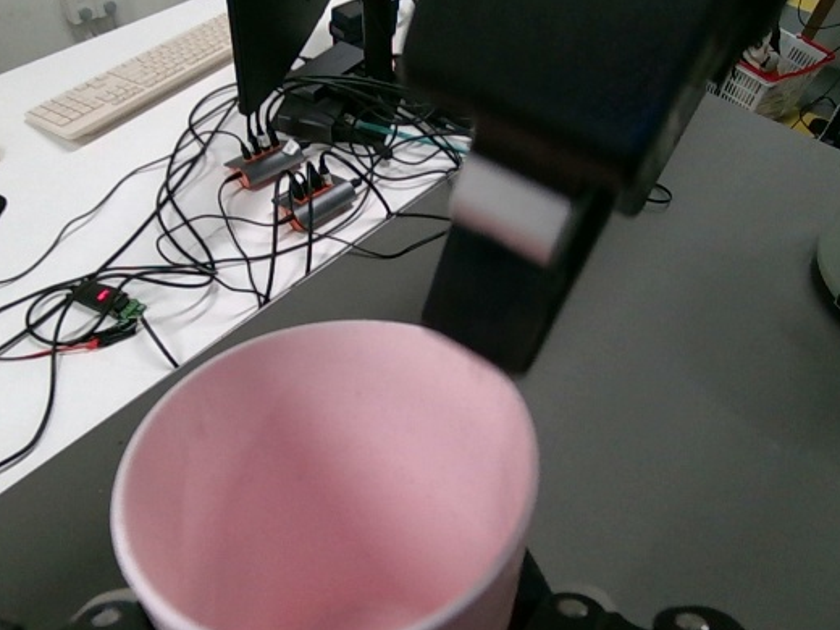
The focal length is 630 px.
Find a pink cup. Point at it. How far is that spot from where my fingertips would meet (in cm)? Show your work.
Where the fingertips would meet: at (361, 572), depth ~ 16.4 cm
Pink cup: at (325, 495), depth ~ 15.9 cm
Ahead = object depth - fingertip depth = 15.9 - 16.4 = -0.5 cm
Right of the fingertips ~ -0.9 cm
Down from the fingertips ~ -2.2 cm
Straight-line distance = sqrt(ahead**2 + right**2 + down**2) = sqrt((-0.5)**2 + (-0.9)**2 + (-2.2)**2) = 2.4 cm
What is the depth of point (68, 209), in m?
0.84
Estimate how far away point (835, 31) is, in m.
2.33
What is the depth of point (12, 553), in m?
0.56
